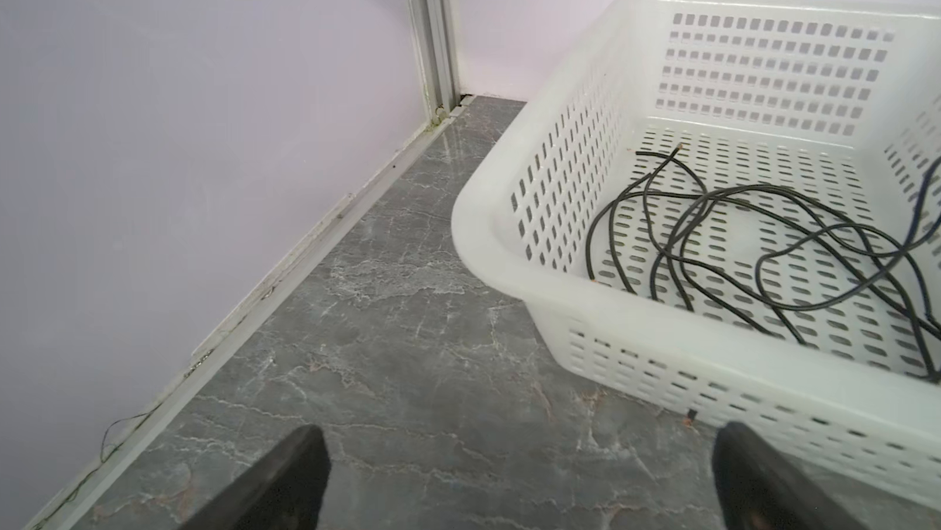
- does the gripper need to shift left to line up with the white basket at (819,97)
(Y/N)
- N
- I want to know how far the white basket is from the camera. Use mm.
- 334 mm or so.
